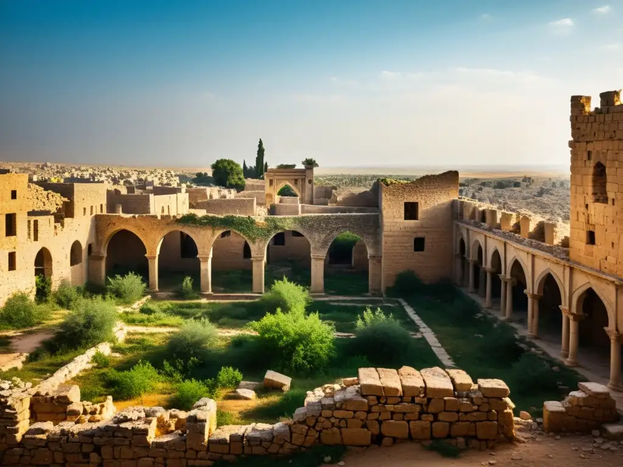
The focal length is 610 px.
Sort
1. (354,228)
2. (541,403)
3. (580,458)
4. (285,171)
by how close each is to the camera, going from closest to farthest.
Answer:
1. (580,458)
2. (541,403)
3. (354,228)
4. (285,171)

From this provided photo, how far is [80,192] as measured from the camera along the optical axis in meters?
29.0

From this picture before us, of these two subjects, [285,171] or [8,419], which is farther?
[285,171]

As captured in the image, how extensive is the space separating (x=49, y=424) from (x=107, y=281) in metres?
20.9

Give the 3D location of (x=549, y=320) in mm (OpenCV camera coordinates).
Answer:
(8808, 3214, 22516)

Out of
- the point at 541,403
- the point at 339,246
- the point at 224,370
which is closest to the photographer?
the point at 541,403

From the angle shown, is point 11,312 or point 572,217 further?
point 11,312

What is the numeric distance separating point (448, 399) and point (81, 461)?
602cm

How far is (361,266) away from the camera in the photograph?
36.2m

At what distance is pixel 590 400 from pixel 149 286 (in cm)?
2366

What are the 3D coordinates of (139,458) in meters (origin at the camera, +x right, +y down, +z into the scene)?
(-2.79, 3.64, 9.81)

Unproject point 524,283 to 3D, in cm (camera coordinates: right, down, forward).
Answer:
(900, 209, 2562)

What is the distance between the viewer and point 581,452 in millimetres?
9336

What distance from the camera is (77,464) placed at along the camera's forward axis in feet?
32.6

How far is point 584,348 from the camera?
63.6 feet

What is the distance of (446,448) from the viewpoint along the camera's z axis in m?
9.09

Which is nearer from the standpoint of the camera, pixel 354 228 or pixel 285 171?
pixel 354 228

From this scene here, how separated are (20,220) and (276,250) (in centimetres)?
1527

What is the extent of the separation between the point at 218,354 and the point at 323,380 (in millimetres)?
4174

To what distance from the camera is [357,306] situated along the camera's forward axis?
2809 cm

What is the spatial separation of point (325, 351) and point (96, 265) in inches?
639

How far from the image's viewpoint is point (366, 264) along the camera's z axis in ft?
118

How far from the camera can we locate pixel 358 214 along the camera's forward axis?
30.9m
